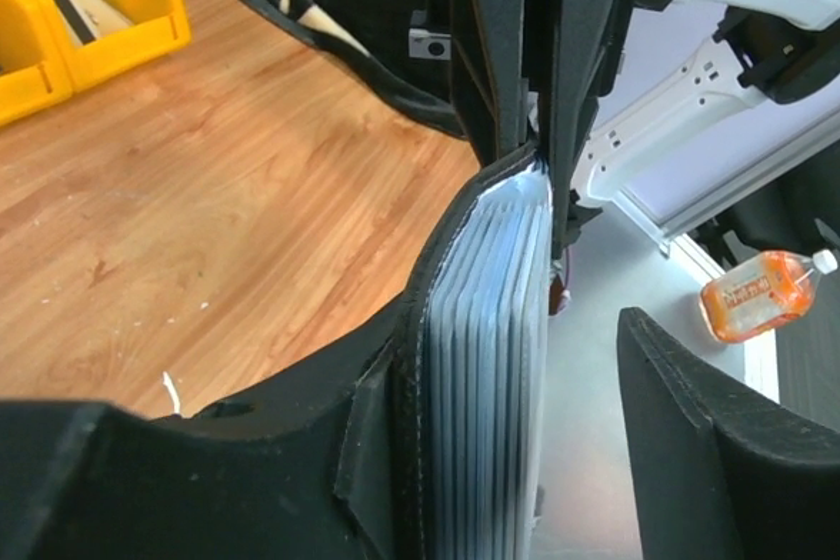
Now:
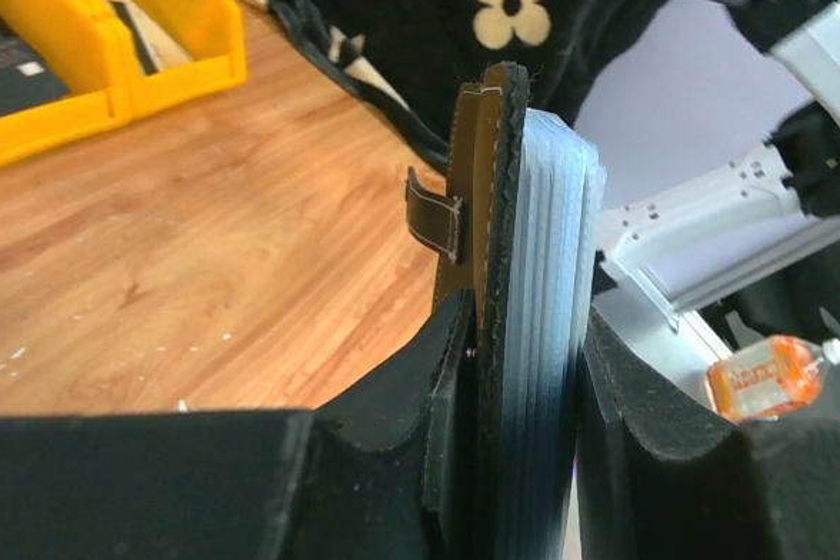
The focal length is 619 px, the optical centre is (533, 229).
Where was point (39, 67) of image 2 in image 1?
out of view
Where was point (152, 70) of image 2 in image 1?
[88, 39]
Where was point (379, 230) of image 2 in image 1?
[351, 183]
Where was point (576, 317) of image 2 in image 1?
moved
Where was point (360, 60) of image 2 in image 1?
[313, 8]
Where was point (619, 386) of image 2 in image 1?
on the gripper
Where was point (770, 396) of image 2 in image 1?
[763, 311]
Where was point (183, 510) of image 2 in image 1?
on the gripper
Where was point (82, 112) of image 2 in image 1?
[16, 90]
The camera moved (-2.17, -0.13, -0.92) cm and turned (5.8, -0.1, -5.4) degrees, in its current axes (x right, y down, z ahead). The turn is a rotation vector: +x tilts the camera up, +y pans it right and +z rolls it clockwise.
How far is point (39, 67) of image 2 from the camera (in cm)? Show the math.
Match in image 1: out of view, so can't triangulate
Depth by eye ≈ 43.6 cm
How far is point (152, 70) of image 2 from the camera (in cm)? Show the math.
Match in image 1: (88, 39)
Lens distortion: small
Corrected for the turn = (88, 39) rotated by (-5.8, 0.1, 5.4) degrees = (119, 67)
Parallax in x = 119 - 152 = -33 px
Pixels from centre = 119 - 533 = -414 px
Depth = (focal length × move right - pixels from centre × move ahead) / parallax = (619 × (-2.17) - (-414) × (-0.92)) / (-33) = (-1343.23 - 380.88) / (-33) = -1724.11 / (-33) = 52.2 cm
